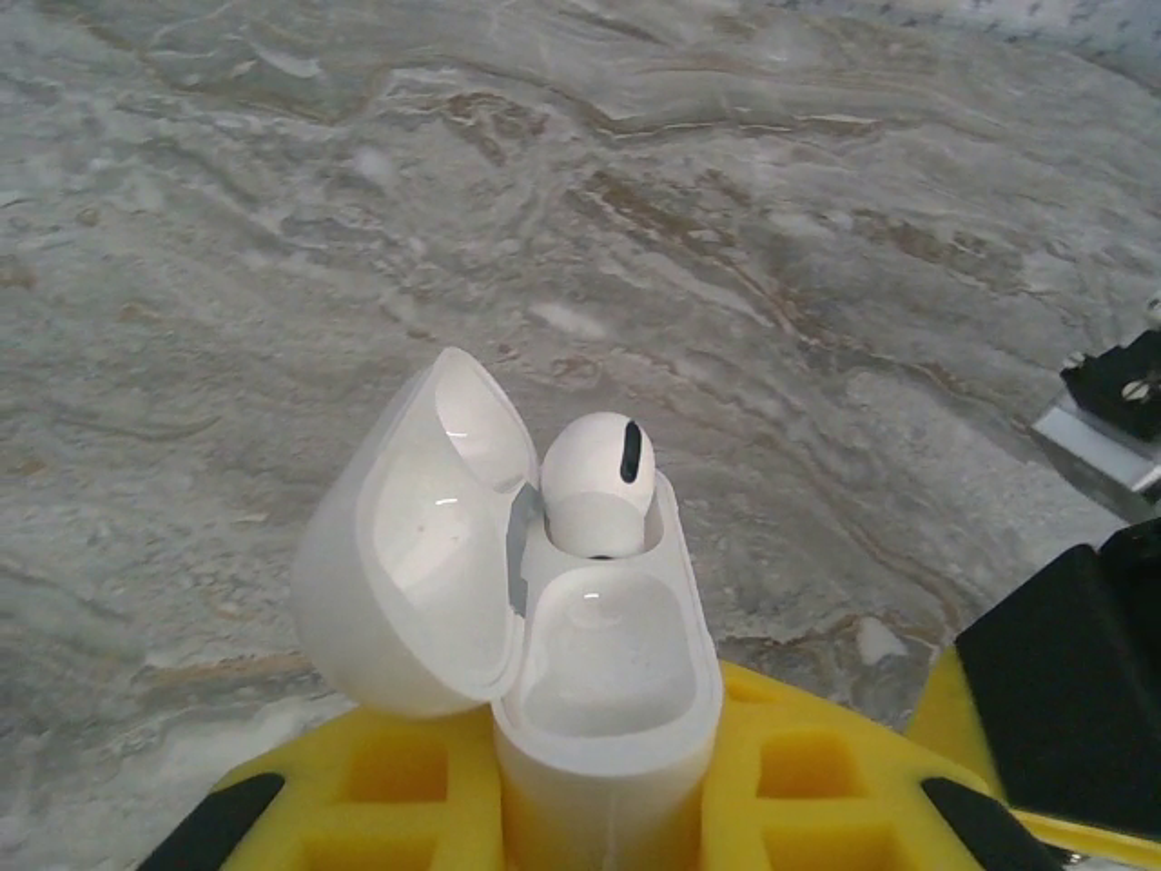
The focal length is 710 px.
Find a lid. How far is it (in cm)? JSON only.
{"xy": [405, 576], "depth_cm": 6.0}
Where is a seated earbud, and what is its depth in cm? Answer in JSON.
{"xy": [599, 481], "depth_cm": 7.8}
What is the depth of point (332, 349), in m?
0.26
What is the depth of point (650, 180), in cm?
35.9
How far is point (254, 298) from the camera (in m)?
0.27
